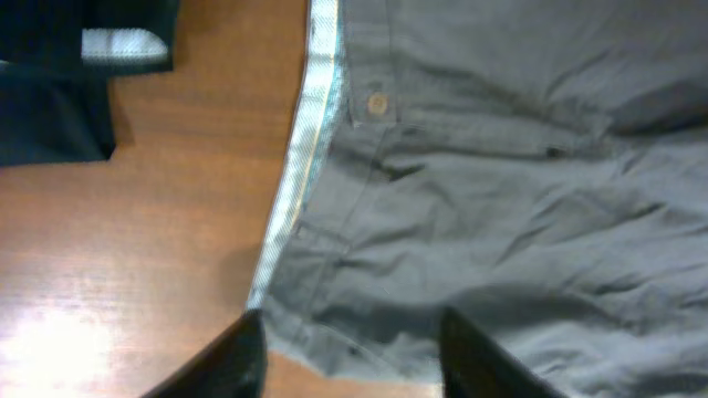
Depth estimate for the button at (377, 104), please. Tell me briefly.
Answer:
Roughly 27.9 centimeters from the viewpoint.
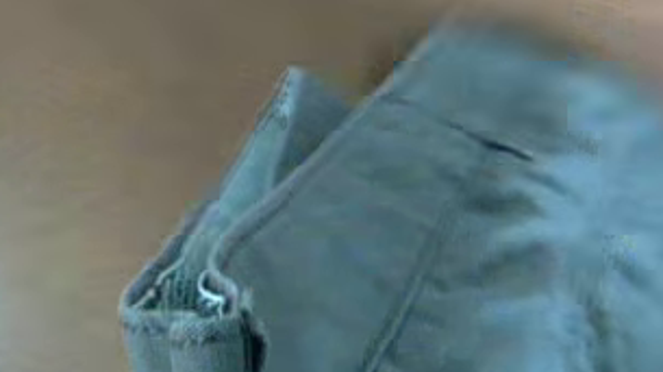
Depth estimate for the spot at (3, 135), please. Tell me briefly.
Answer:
Roughly 28.8 centimeters from the viewpoint.
